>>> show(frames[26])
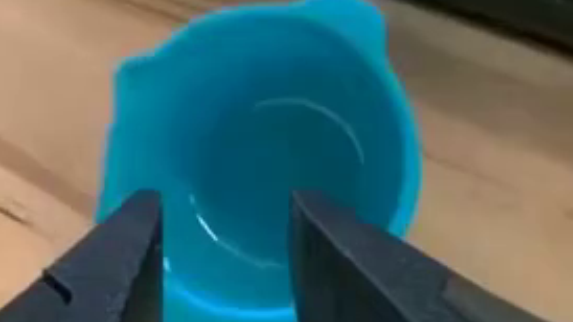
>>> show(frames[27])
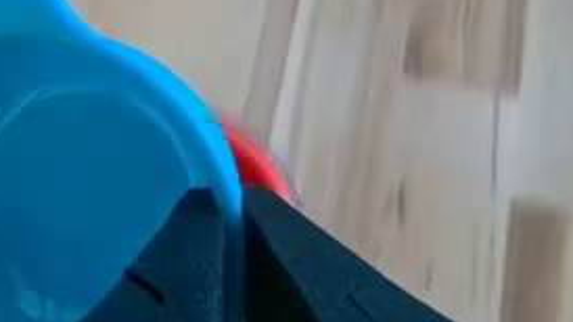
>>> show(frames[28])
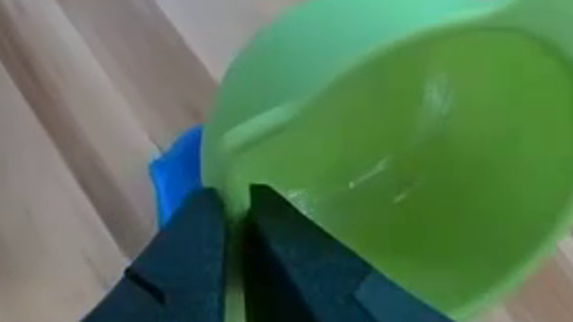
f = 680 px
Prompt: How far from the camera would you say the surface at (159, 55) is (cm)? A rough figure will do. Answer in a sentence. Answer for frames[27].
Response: The z-distance from the camera to the surface at (159, 55) is 27 cm.

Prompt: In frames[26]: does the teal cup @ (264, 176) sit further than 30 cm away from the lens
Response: No.

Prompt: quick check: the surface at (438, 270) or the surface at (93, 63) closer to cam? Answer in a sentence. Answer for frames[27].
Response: Weighing the surface at (438, 270) against the surface at (93, 63) for camera distance, the nearer is the surface at (93, 63).

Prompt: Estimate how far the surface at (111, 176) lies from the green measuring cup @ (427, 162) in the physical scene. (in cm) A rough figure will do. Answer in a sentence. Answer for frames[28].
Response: The distance separating the green measuring cup @ (427, 162) and the surface at (111, 176) is roughly 23 cm.

